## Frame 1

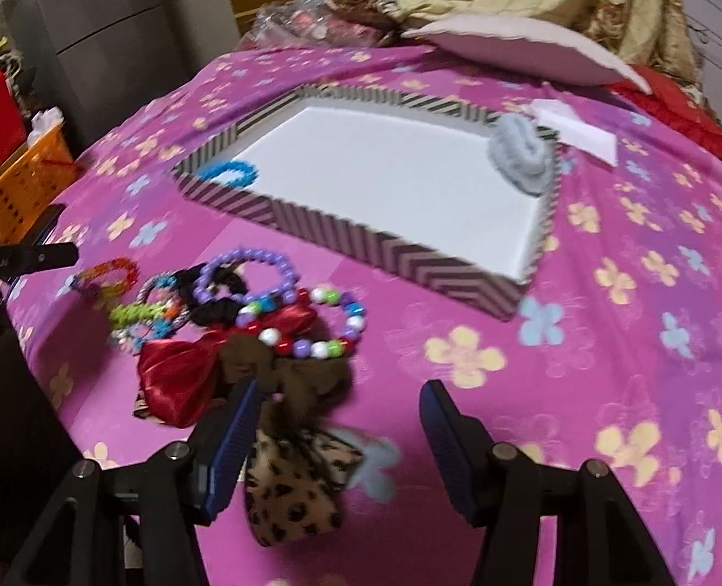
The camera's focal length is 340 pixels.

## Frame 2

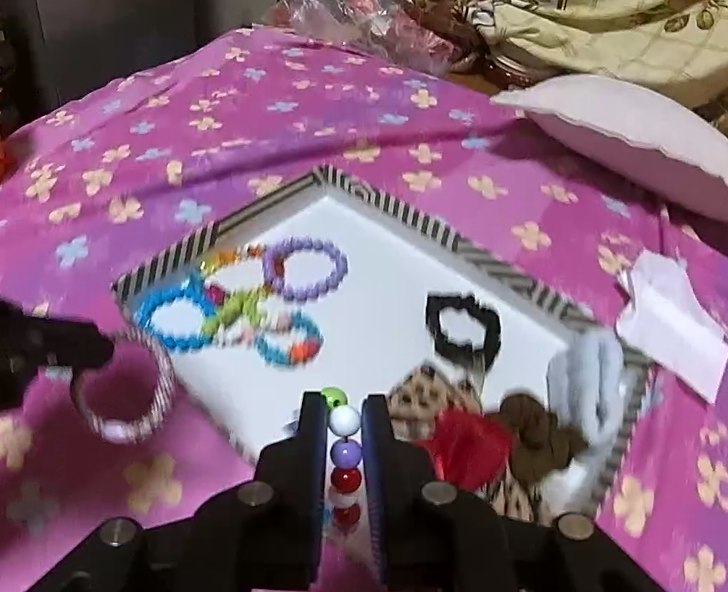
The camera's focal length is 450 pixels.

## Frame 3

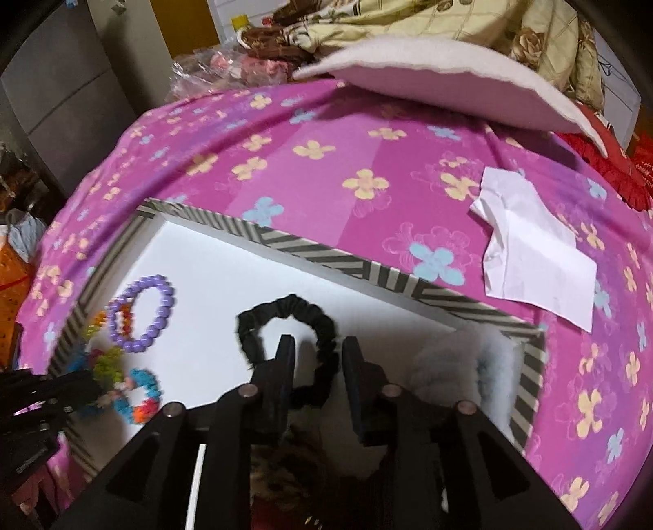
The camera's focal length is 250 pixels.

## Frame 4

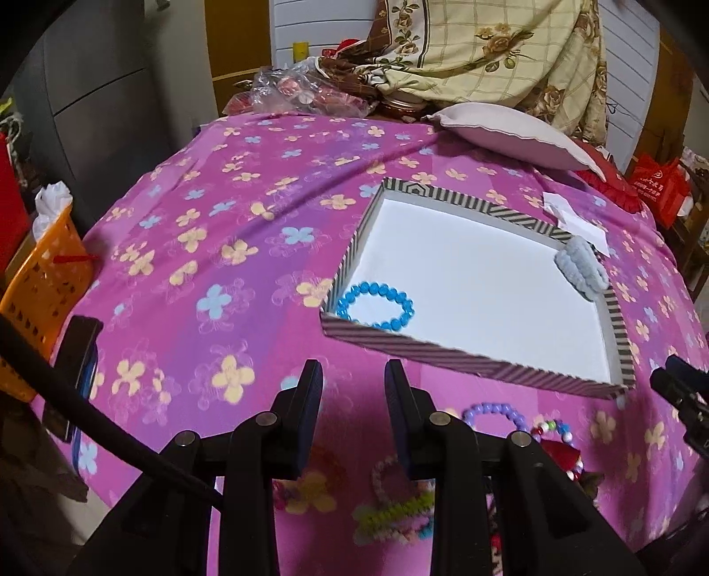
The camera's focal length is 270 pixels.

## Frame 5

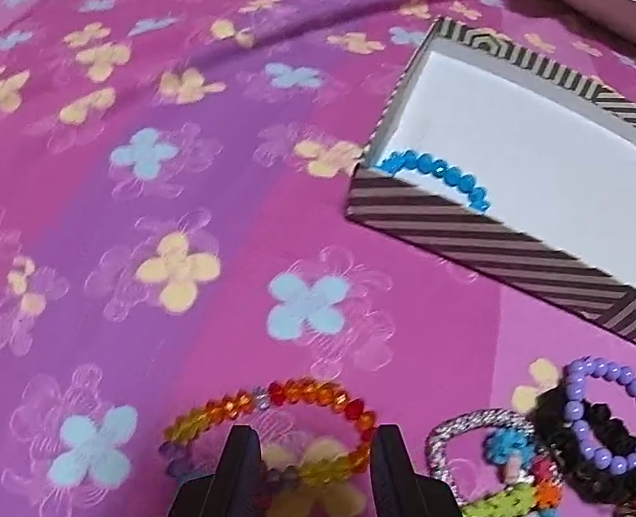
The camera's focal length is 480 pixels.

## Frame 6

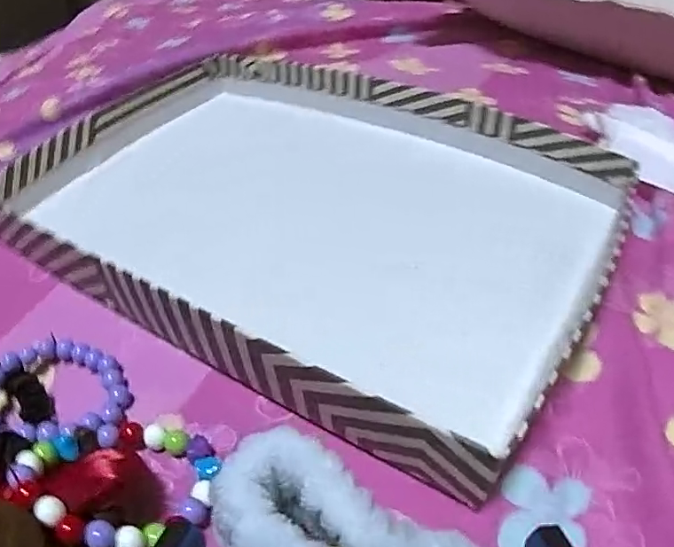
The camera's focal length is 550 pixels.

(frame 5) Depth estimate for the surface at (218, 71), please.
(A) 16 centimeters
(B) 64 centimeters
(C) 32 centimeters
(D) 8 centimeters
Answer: C
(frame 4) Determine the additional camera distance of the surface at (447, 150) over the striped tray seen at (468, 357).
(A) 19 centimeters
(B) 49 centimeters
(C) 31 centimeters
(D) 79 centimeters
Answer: C
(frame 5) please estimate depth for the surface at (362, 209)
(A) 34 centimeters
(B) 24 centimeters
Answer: B
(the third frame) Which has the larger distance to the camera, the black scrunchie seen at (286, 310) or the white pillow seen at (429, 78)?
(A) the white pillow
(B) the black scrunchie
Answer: A
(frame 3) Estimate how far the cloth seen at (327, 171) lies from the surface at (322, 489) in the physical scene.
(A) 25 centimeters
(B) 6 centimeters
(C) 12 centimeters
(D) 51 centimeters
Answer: A
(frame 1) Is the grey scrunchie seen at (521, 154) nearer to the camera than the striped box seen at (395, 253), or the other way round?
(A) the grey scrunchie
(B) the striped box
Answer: B
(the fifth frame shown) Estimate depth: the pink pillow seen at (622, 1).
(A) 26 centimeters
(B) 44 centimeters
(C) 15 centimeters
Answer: B
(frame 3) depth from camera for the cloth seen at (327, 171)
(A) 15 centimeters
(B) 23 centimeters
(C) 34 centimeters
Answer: B
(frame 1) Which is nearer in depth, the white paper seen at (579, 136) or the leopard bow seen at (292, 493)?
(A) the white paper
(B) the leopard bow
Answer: B
